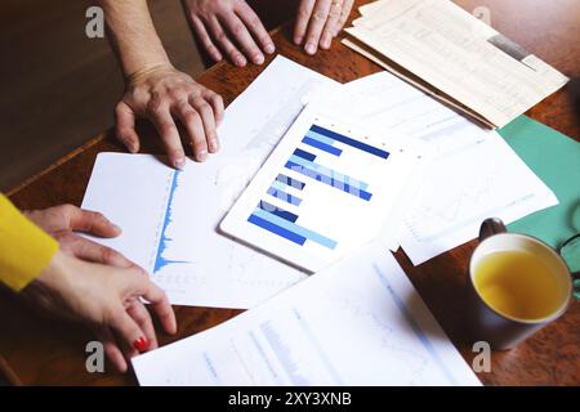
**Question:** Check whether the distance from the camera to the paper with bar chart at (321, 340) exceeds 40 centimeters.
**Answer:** yes

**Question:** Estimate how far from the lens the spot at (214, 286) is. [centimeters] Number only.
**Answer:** 69.9

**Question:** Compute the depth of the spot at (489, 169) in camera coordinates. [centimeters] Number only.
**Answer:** 77.9

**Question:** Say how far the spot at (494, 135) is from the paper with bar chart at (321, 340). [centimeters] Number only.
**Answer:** 28.2

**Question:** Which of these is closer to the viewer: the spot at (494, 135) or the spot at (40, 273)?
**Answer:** spot at (40, 273)

